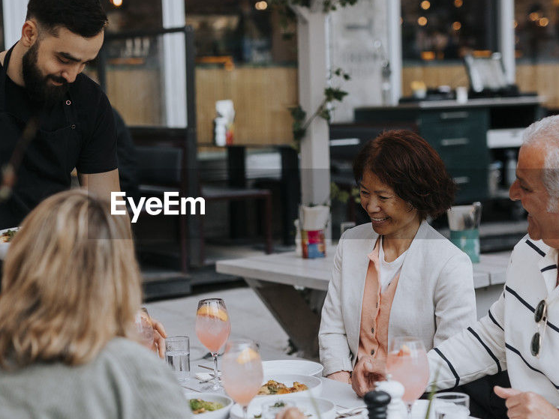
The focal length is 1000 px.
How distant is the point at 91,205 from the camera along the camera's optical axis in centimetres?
148

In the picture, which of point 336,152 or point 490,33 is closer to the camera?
point 336,152

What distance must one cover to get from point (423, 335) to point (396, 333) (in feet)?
0.24

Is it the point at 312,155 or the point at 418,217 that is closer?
the point at 418,217

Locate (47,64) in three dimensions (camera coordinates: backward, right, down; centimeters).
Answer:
(-267, -63, -39)

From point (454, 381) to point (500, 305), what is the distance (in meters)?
0.21

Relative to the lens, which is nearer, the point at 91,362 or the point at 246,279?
the point at 91,362

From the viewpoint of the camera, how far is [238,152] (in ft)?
25.6

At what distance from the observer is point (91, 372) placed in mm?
1411

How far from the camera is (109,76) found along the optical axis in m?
7.07

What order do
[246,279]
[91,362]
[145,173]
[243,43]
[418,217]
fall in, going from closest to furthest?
[91,362], [418,217], [246,279], [145,173], [243,43]

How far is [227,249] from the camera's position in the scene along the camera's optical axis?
791 cm

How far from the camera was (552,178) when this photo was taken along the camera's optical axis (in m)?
2.05

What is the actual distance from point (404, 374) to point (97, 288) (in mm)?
711

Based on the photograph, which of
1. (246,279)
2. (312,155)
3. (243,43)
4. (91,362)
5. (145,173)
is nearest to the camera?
(91,362)

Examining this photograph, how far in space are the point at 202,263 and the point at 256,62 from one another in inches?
88.8

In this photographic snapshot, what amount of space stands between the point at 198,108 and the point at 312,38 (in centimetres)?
247

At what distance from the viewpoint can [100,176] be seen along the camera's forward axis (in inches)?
120

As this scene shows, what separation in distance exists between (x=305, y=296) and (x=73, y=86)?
6.65 ft

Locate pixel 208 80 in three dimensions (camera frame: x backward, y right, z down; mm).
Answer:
(-8147, -583, -1055)

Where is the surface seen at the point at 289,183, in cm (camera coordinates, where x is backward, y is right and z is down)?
(-757, 7, -20)

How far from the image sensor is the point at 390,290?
9.12 ft

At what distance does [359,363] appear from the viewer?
2.23 metres
